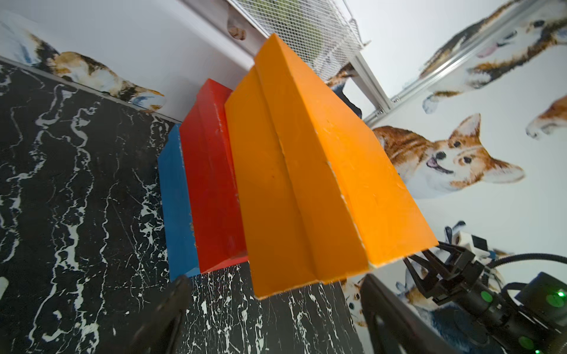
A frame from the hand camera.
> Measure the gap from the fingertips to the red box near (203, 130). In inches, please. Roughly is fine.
The fingertips are 10 inches from the red box near (203, 130).
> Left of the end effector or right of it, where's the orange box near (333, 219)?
From what I can see, right.
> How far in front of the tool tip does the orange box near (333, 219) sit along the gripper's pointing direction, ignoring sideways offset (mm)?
Approximately 49 millimetres.
